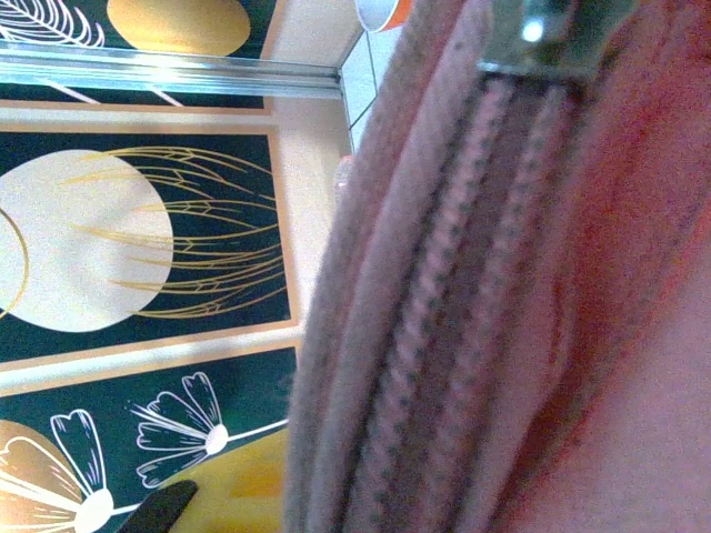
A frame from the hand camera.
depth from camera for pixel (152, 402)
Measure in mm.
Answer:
approx. 613 millimeters
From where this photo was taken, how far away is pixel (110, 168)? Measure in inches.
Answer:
approx. 24.8 inches
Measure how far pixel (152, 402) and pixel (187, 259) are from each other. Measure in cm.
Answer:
approx. 21.0 centimeters
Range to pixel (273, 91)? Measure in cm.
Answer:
approx. 72.5 centimeters
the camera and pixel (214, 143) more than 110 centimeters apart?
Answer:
nope
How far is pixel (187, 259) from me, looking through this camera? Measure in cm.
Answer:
approx. 65.5 centimeters
